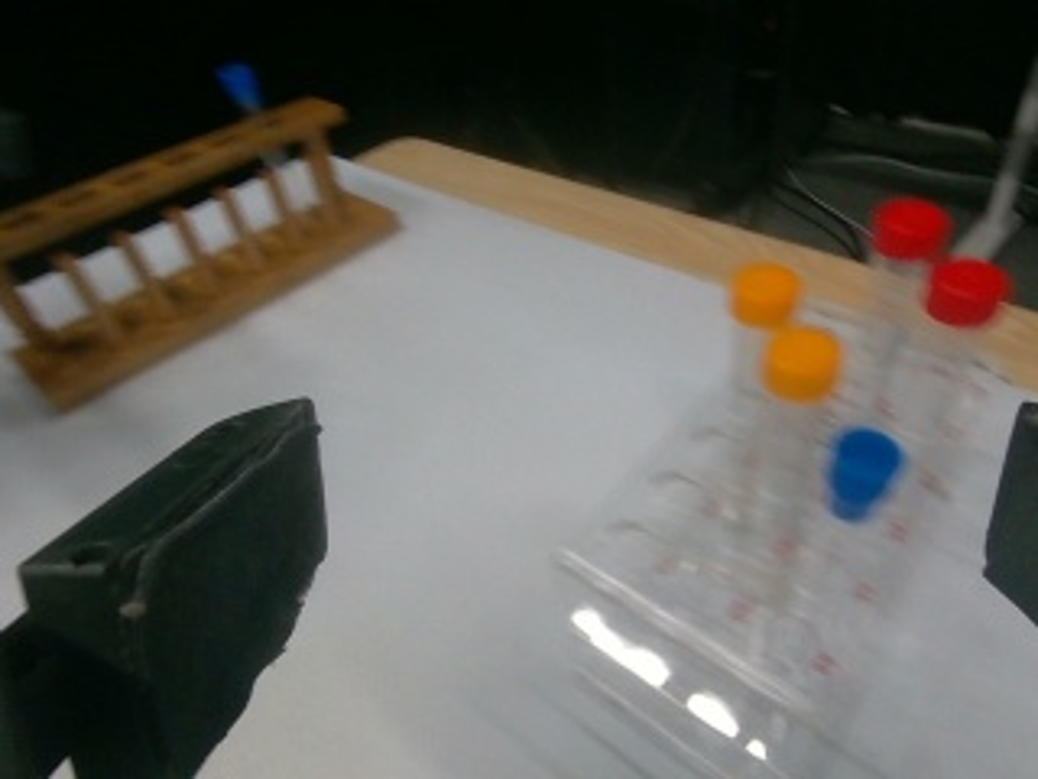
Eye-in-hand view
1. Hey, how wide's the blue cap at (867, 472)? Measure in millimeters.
14 millimeters
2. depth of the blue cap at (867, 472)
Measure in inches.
6.3 inches
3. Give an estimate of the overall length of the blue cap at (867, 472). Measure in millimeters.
21 millimeters
